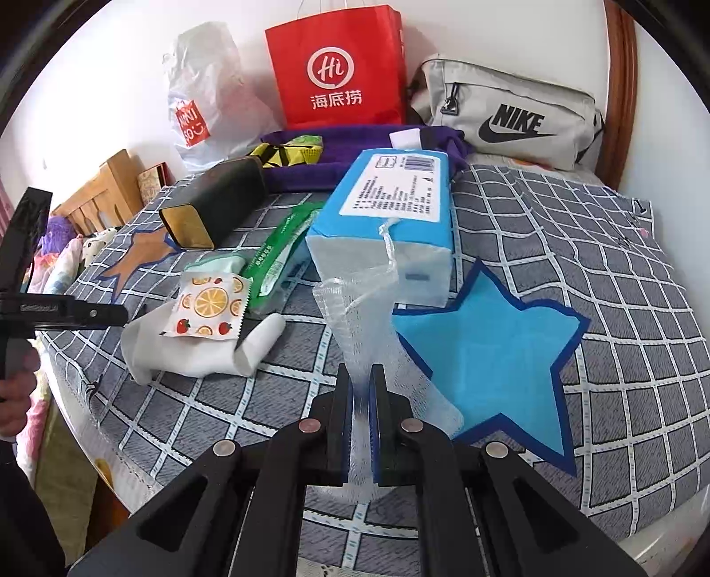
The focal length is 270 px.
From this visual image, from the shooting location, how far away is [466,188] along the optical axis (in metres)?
0.292

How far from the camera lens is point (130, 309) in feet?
0.713

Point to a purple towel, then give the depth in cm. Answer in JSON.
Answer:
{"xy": [355, 142], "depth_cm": 42.1}

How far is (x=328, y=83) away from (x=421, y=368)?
0.485m

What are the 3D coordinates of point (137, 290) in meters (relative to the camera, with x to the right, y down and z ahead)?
(-0.256, -0.014, 0.237)

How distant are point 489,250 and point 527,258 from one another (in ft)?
0.117

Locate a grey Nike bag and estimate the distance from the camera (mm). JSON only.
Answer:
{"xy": [510, 111], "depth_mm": 313}

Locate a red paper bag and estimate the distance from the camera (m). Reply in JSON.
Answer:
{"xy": [342, 67], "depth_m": 0.339}

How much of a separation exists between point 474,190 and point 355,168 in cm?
15.8

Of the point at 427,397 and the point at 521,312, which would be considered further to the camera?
the point at 521,312

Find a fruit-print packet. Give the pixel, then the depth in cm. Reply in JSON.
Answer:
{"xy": [207, 306], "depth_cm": 17.2}

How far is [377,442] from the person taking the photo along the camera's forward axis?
0.072m

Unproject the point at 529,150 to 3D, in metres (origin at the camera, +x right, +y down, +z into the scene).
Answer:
(0.286, -0.259, 0.347)

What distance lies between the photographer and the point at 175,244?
289 millimetres

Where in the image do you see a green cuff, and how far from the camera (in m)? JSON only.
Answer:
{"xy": [219, 264], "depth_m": 0.221}

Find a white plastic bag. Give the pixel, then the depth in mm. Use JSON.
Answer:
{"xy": [200, 102], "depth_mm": 334}

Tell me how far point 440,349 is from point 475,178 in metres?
0.265

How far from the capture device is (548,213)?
254 mm

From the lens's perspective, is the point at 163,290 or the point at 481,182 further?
the point at 481,182

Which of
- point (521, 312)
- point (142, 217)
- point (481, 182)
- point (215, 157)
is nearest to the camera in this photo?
point (521, 312)

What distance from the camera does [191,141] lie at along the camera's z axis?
40.6cm

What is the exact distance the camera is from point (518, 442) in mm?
113

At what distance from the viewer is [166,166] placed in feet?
2.203
